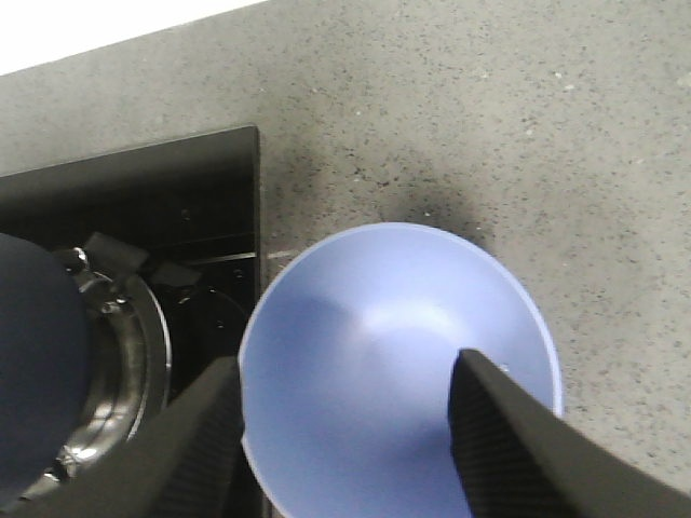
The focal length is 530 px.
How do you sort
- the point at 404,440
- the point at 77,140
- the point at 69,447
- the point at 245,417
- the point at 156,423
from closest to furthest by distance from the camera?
the point at 156,423, the point at 245,417, the point at 404,440, the point at 69,447, the point at 77,140

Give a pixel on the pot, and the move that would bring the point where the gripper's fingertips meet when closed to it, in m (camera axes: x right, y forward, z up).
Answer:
[32,366], offset (-0.153, 0.140, -0.025)

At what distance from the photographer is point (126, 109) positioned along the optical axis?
1.414 feet

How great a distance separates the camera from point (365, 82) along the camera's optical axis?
371 mm

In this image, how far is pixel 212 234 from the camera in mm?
368

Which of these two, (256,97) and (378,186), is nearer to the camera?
(378,186)

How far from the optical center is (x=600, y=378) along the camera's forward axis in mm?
278

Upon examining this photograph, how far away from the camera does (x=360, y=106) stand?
36.6 centimetres

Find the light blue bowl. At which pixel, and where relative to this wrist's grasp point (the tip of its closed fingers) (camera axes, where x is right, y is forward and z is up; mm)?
(400,366), offset (28, 185, -36)

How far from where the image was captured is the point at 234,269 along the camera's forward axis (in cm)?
35.5

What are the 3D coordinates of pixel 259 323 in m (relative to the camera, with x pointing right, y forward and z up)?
(-0.046, 0.268, -0.038)

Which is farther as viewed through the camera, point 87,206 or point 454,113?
point 87,206

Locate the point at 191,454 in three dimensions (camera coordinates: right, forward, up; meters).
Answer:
(-0.024, 0.082, -0.032)

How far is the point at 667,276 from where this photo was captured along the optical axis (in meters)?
0.282

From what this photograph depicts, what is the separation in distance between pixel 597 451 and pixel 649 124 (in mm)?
286

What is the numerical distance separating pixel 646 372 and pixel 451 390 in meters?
0.205

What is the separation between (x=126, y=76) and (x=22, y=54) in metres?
0.112

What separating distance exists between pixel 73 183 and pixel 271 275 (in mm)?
192

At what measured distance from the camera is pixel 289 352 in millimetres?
281
